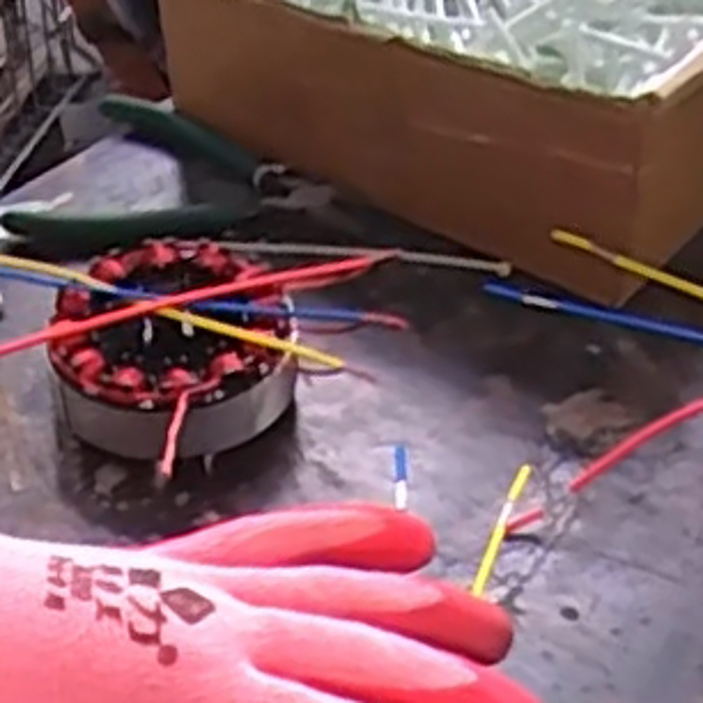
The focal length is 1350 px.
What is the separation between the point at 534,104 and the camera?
0.49 m

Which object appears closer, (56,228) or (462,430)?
(462,430)

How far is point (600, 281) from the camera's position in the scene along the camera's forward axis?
1.738ft

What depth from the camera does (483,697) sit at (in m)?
0.33

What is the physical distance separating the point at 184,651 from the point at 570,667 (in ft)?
0.47

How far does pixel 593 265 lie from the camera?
527 millimetres

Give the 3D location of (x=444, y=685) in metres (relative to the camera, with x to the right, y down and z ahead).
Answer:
(0.022, 0.080, 0.328)

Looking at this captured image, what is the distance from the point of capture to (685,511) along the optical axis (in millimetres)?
447

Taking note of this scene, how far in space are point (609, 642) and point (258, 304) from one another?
16.0cm

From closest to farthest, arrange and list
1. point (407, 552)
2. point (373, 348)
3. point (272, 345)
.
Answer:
point (407, 552) < point (272, 345) < point (373, 348)

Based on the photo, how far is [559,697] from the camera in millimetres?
393

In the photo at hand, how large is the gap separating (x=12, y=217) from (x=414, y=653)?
30.2 centimetres

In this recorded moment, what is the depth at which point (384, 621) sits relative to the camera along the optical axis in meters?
0.34

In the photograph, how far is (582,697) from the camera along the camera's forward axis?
1.292 ft

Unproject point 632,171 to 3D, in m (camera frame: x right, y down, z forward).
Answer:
(0.099, -0.064, 0.484)

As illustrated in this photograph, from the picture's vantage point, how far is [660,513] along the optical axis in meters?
0.45

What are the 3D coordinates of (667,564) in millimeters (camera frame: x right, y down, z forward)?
(98, 66, 431)

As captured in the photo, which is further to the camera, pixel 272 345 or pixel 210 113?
pixel 210 113

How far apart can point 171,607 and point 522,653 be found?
132 mm

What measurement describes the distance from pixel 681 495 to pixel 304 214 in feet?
0.66

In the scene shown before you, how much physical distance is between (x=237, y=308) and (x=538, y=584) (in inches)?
5.37

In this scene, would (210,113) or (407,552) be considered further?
(210,113)

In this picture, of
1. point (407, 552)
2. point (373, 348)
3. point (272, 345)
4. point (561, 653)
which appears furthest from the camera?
point (373, 348)
